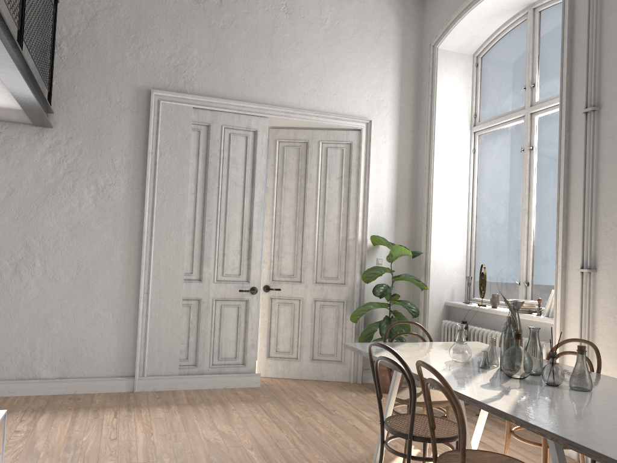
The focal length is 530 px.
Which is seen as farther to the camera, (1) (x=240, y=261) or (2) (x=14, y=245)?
(1) (x=240, y=261)

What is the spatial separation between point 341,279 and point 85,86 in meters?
3.25

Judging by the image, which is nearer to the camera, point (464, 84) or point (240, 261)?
point (240, 261)

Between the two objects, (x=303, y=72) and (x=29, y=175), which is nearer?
(x=29, y=175)

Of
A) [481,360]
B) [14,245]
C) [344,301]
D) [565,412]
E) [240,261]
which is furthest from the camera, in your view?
[344,301]

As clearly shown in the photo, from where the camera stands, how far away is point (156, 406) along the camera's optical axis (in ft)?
15.4

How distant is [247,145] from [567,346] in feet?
11.5

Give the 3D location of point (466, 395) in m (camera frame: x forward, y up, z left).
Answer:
(2.38, -0.71, -0.71)

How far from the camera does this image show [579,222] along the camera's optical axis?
393 centimetres

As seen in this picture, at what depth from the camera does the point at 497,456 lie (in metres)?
2.56

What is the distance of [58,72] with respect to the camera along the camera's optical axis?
498 centimetres

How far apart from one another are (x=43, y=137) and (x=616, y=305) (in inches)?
193

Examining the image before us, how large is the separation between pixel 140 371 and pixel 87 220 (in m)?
1.53

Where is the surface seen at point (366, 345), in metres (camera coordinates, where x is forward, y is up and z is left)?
(3.65, -0.74, -0.39)

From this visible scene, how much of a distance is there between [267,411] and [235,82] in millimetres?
3264

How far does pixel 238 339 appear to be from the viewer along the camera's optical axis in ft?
18.1

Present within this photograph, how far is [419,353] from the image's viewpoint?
11.2 feet

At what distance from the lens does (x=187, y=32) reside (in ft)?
17.7

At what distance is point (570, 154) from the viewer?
4.05 metres

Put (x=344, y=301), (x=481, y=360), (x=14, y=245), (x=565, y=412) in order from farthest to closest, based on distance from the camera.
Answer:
(x=344, y=301), (x=14, y=245), (x=481, y=360), (x=565, y=412)

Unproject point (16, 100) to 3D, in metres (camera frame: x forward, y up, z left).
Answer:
(4.05, 1.03, 2.21)

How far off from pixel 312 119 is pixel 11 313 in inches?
138

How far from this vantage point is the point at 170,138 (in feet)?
17.4
